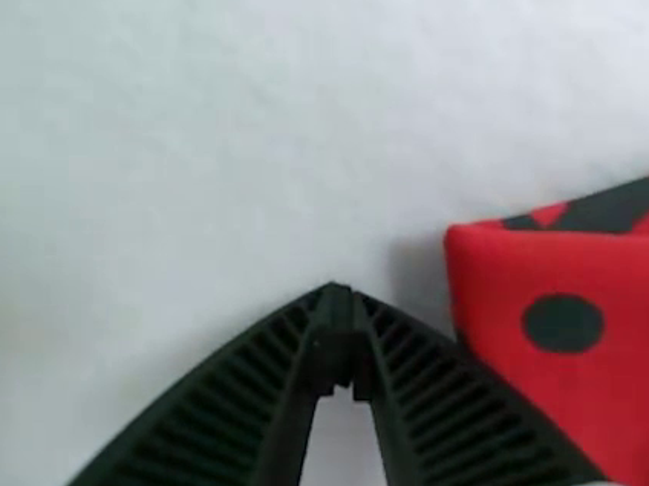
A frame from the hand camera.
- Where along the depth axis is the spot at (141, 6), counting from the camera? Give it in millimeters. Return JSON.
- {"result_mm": 109}
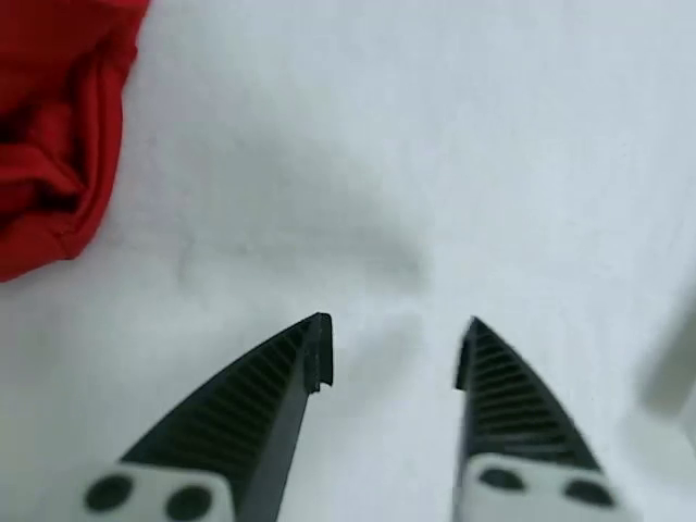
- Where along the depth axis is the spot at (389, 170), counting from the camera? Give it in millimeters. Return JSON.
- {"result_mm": 130}
